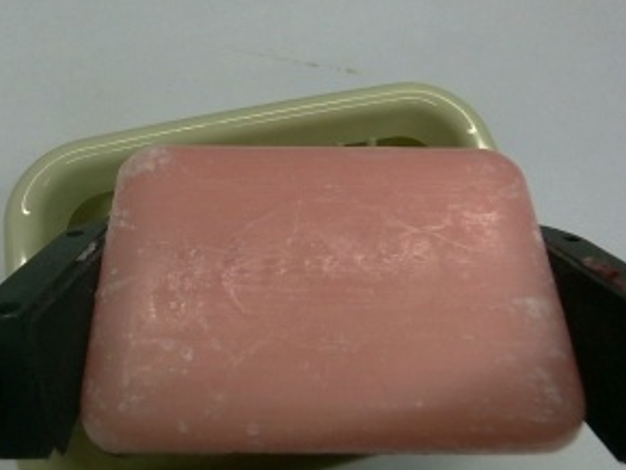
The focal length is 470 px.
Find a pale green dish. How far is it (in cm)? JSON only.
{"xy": [409, 115], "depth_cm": 12.6}
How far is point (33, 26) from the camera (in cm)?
16.9
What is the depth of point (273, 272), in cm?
7.3
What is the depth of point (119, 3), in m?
0.175
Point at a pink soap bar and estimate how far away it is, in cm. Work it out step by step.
Position in the image: (329, 318)
Edge pixels: (98, 299), (558, 299)
Span in the image = 558 − 98 = 460 px
Actual span ≈ 7.2 cm
Distance = focal length × actual span / span in the image = 470 × 7.2 / 460 = 7.4 cm
